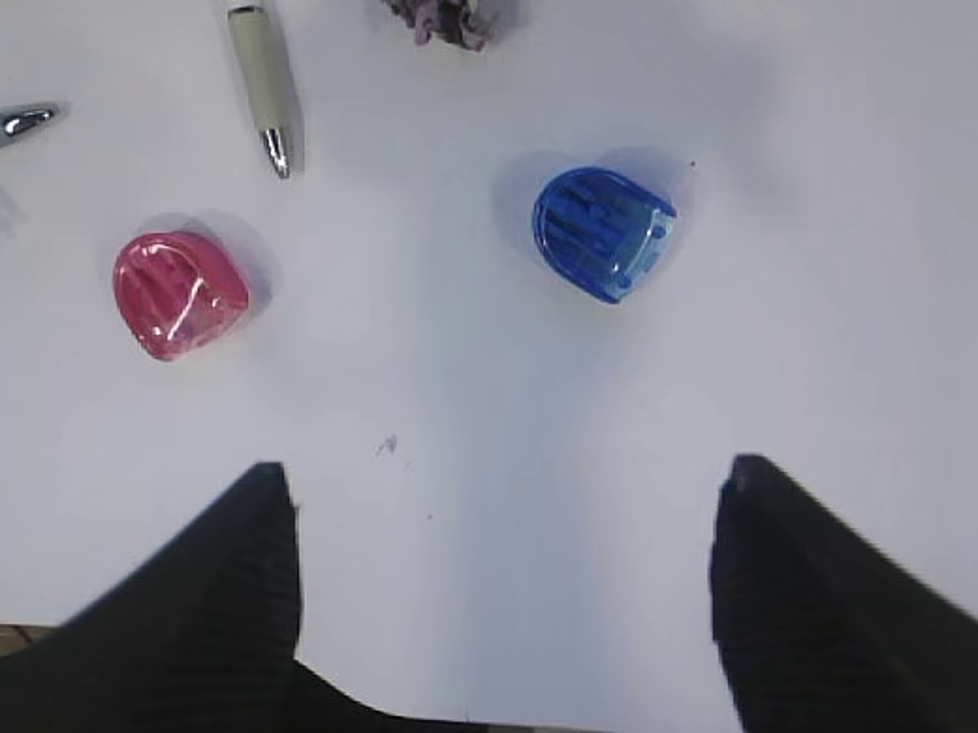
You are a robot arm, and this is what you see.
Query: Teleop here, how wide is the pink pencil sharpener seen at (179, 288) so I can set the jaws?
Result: 39 millimeters
